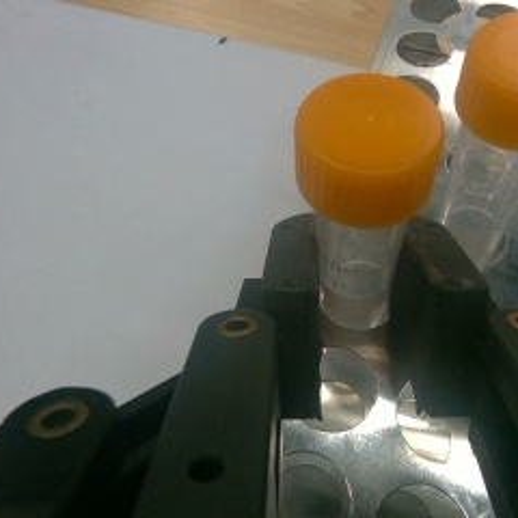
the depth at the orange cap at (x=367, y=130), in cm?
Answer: 5.8 centimeters
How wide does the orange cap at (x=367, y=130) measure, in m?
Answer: 0.018 meters
